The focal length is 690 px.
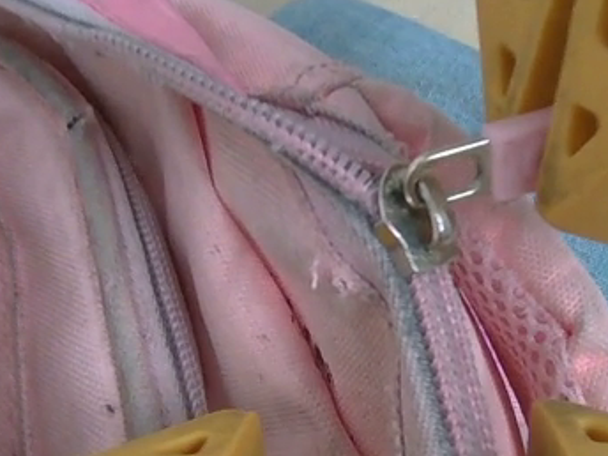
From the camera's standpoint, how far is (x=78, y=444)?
0.415 feet

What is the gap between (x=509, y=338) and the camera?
0.098 meters

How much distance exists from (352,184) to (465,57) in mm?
129

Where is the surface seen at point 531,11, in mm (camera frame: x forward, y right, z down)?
(78, 27, -26)

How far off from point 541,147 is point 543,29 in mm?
14

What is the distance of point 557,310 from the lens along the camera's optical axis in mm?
99

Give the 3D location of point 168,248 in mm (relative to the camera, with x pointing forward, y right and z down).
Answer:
(142, -27, 4)

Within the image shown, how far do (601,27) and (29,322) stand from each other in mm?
114

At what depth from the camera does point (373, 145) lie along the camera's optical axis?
102 mm

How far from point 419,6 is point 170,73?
17.7cm

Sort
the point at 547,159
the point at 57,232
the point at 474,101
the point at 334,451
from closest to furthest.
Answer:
1. the point at 547,159
2. the point at 334,451
3. the point at 57,232
4. the point at 474,101

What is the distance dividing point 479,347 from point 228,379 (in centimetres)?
5.6

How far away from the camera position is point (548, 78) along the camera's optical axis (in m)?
0.078

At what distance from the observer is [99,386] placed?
128 millimetres

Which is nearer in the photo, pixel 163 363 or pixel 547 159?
pixel 547 159

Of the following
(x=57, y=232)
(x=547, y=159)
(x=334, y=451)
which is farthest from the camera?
(x=57, y=232)

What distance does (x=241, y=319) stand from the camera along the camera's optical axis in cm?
13.0

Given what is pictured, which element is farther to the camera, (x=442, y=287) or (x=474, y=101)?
(x=474, y=101)

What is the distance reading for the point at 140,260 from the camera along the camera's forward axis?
0.137m

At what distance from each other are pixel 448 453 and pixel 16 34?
0.133 metres

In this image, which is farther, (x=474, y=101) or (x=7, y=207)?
(x=474, y=101)

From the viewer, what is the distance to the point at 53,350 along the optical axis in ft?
0.436

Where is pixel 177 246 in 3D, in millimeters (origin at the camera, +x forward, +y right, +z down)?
(140, -24, 3)
